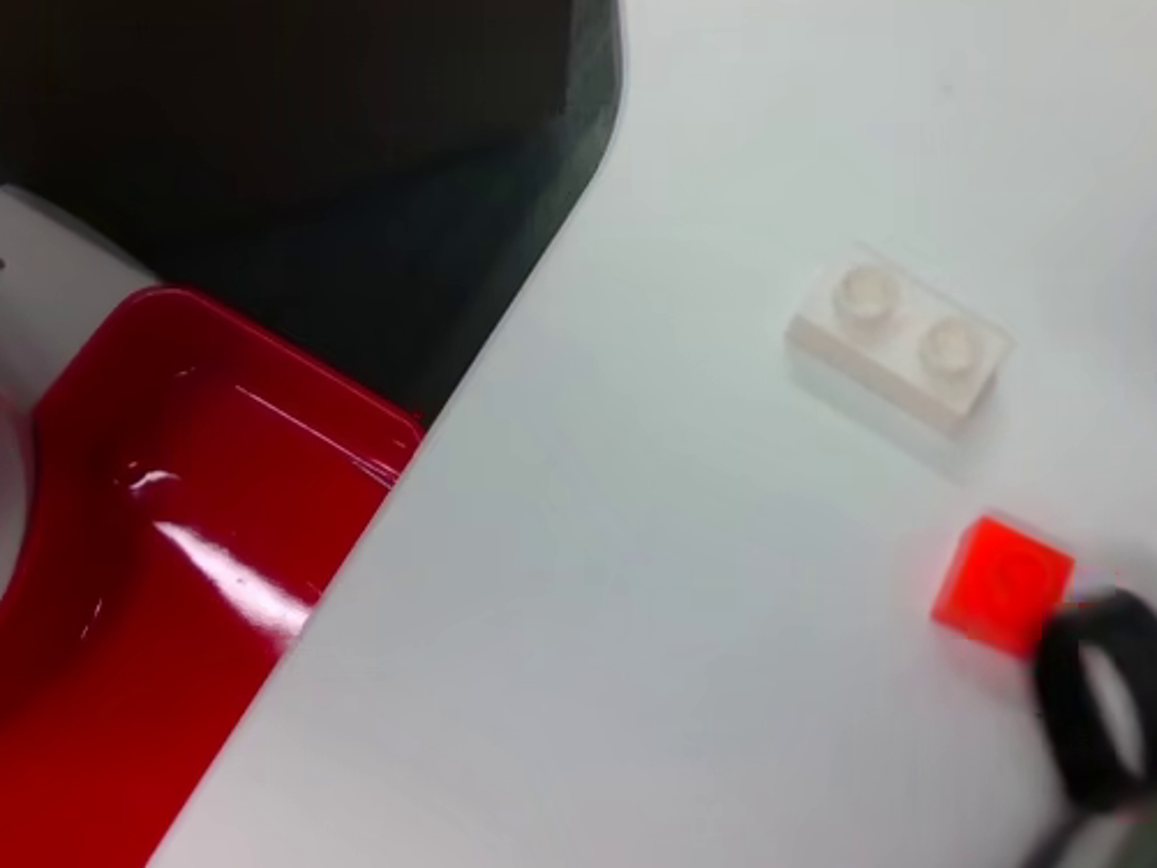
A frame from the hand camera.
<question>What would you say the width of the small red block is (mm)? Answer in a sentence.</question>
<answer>The true width of the small red block is 16 mm.</answer>
